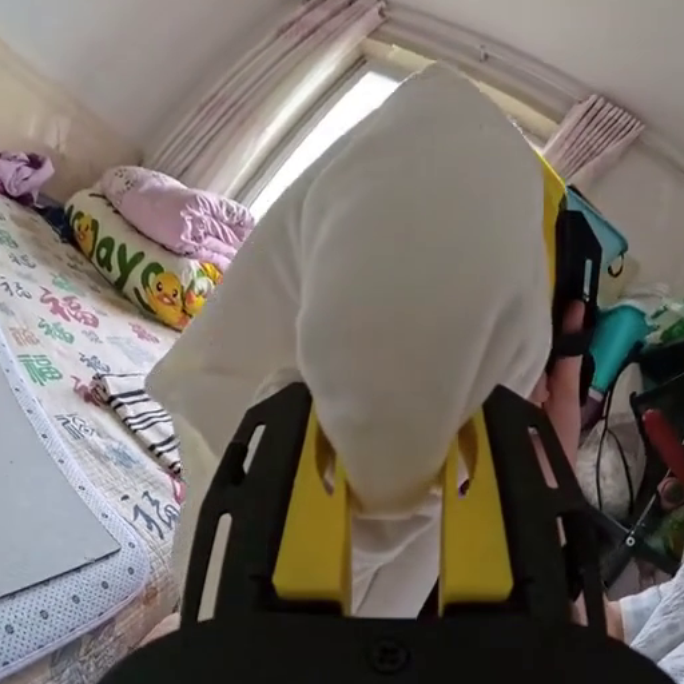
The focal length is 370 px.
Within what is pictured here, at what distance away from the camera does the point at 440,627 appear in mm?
46

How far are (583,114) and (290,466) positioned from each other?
2285 mm

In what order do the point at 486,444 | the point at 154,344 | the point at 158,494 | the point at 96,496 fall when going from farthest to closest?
the point at 154,344
the point at 158,494
the point at 96,496
the point at 486,444

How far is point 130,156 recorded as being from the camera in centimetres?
211.6

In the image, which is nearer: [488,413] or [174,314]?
[488,413]

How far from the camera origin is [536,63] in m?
1.662

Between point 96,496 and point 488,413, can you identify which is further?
point 96,496

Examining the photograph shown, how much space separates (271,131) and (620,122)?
6.447 ft

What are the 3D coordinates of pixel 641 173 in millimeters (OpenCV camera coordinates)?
(1608, -972, 1510)

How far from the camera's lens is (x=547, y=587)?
0.172ft

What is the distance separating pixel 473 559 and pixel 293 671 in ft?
0.127

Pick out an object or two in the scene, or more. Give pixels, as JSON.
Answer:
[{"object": "raised beige garment", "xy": [408, 282]}]

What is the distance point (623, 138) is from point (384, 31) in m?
1.633

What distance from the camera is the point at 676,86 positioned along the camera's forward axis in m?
1.132

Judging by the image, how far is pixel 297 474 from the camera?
83 millimetres

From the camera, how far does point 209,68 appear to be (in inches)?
84.22

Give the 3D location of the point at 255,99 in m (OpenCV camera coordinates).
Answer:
(-0.539, -1.397, 1.913)

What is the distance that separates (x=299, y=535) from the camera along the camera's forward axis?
0.070 meters
